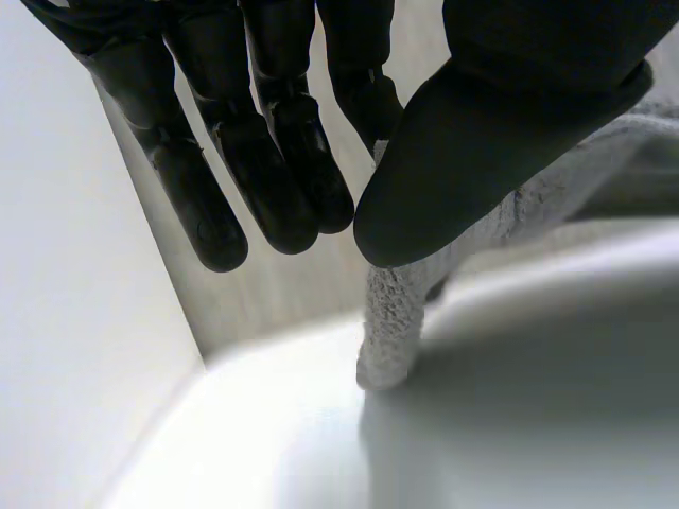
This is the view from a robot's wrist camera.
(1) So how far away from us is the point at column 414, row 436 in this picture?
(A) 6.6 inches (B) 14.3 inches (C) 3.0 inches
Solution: B
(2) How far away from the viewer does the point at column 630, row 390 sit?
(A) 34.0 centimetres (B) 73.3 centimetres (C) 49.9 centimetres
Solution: A
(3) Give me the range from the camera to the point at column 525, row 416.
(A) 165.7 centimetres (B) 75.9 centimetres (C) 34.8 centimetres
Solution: C
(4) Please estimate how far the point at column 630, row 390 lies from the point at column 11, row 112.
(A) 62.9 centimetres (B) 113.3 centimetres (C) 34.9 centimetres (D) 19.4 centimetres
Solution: A
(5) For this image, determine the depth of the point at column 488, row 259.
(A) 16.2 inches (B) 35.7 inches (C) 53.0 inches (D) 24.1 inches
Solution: D
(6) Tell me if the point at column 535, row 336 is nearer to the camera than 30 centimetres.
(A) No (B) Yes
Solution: A
